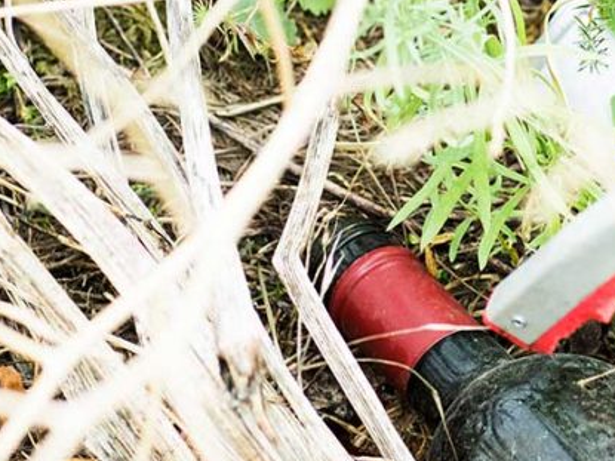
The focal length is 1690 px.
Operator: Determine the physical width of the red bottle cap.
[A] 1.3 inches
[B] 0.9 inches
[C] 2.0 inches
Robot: [A] 1.3 inches
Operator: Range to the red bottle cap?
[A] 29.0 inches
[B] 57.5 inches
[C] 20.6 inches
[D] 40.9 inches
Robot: [C] 20.6 inches
